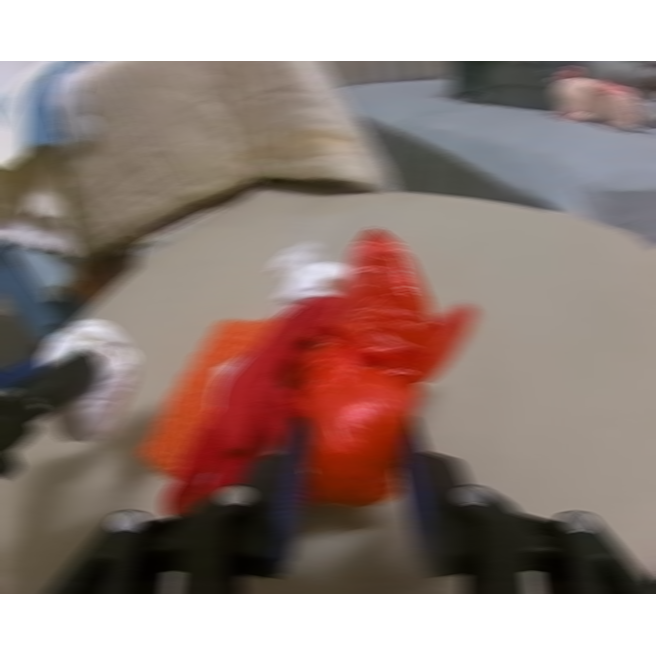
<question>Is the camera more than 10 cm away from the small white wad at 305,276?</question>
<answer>yep</answer>
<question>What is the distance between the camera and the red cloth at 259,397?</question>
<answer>16.1 cm</answer>
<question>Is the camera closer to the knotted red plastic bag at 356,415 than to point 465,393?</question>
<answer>yep</answer>
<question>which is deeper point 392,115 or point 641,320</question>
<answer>point 392,115</answer>
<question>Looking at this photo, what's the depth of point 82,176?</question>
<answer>39.1 cm</answer>
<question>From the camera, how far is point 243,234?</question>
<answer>41.0 cm</answer>
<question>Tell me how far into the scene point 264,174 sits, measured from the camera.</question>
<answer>47.4 cm</answer>
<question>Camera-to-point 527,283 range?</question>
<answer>24.3 cm</answer>
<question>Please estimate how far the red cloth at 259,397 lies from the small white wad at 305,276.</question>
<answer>9.7 cm</answer>
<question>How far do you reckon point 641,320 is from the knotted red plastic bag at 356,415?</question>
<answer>23.6 cm</answer>
